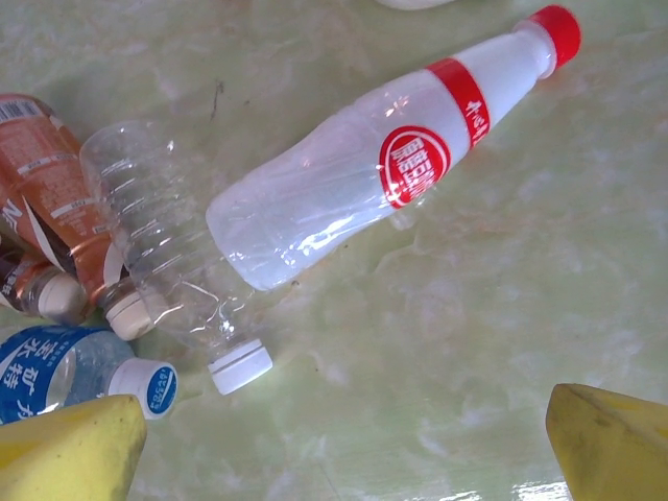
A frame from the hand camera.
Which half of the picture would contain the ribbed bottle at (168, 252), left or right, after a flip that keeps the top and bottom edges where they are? Right
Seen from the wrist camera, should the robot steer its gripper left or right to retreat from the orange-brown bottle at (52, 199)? Right
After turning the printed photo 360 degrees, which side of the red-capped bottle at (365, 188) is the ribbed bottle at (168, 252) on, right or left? Left
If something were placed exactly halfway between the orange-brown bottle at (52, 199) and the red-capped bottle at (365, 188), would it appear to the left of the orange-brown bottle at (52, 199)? No
